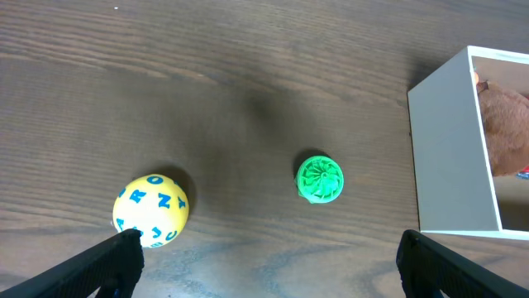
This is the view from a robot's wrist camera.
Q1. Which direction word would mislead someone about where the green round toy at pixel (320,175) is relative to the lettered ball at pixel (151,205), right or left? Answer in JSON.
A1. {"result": "left"}

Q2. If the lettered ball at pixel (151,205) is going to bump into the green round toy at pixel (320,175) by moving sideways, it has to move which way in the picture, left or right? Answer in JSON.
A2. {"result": "right"}

